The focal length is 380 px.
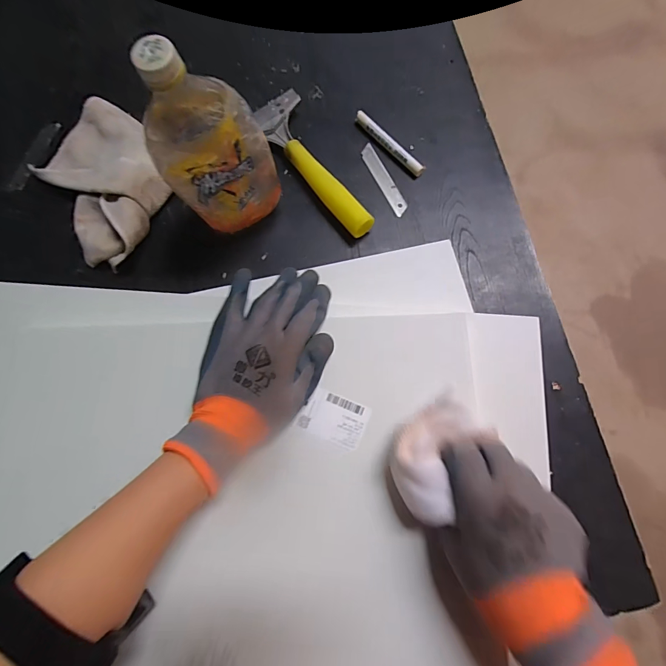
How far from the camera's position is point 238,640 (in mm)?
300

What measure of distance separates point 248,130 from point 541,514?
365 millimetres

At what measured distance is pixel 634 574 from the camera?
358 millimetres

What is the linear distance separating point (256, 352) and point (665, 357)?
1.452 meters

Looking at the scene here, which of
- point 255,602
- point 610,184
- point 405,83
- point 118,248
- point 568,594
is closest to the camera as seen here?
point 568,594

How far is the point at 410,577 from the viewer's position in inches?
12.11

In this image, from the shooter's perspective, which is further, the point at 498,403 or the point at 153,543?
the point at 498,403

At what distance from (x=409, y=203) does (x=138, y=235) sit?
1.008 ft

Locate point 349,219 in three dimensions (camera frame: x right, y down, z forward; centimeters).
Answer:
(1.8, -12.5, 41.8)

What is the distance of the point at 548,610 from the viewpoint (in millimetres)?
225

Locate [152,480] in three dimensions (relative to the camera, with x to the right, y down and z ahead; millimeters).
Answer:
(-126, 103, 264)

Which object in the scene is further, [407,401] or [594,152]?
[594,152]

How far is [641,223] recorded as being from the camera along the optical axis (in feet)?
4.325

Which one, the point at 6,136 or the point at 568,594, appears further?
the point at 6,136

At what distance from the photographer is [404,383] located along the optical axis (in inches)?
13.73

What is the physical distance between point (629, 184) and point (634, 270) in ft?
1.017

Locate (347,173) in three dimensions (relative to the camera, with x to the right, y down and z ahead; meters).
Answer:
(0.017, -0.193, 0.459)

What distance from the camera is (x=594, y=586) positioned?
35.6cm

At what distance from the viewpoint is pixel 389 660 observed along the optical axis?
0.293m

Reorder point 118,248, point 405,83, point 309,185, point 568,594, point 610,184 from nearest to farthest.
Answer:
point 568,594 → point 118,248 → point 309,185 → point 405,83 → point 610,184

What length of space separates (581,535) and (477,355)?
6.09 inches

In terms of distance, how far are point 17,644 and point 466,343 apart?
0.360 metres

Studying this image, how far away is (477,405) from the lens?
33.5 cm
